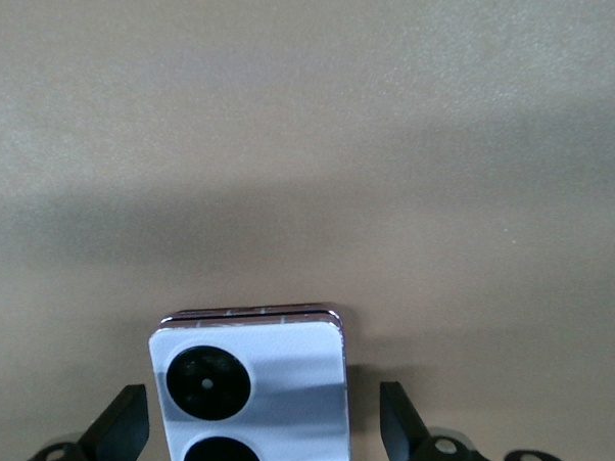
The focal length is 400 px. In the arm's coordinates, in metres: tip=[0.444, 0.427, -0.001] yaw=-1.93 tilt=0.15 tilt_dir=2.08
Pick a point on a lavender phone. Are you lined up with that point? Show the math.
Lavender phone: pixel (268, 394)
Spot straight below the gripper: (264, 390)
Offset right in the image ≈ 0.004 m
Offset up in the image ≈ 0.011 m
Image right, in the arm's axes = (cos(yaw), sin(yaw)) = (cos(-1.93), sin(-1.93)) = (-0.352, -0.936)
Image up, in the arm's axes = (-sin(yaw), cos(yaw)) = (0.936, -0.352)
Move = offset right × image right + offset up × image up = 0.004 × (-0.352, -0.936) + 0.011 × (0.936, -0.352) = (0.009, -0.008) m
Goal = tip + move = (0.444, 0.427) + (0.009, -0.008) = (0.453, 0.419) m
Distance to move = √(0.009² + (-0.008)²) = 0.012 m
Lined up (within 0.02 m)? 0.012 < 0.02, so yes
